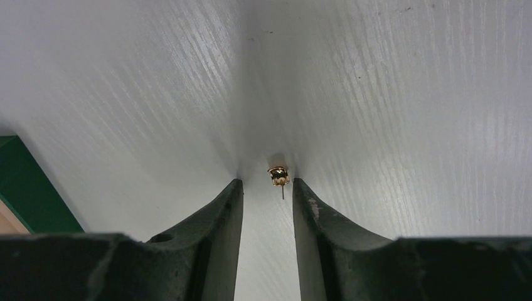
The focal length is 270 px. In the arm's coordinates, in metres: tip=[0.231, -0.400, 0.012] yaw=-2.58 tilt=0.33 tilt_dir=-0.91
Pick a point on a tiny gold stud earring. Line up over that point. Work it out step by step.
Tiny gold stud earring: at (278, 172)
Spot straight below the gripper: (266, 183)
Offset right in the image ~ 0.006 m
Offset up in the image ~ 0.009 m
Image right, in the arm's axes = (cos(yaw), sin(yaw)) = (cos(-2.58), sin(-2.58)) = (-0.846, -0.533)
Image up, in the arm's axes = (-sin(yaw), cos(yaw)) = (0.533, -0.846)
Move = offset right * image right + offset up * image up = 0.006 * (-0.846, -0.533) + 0.009 * (0.533, -0.846) = (0.000, -0.011) m
Goal = tip + move = (0.231, -0.400) + (0.000, -0.011) = (0.231, -0.411) m
Distance to move = sqrt(0.000**2 + (-0.011)**2) = 0.011 m
Lined up already (within 0.02 m)? 0.011 < 0.02, so yes
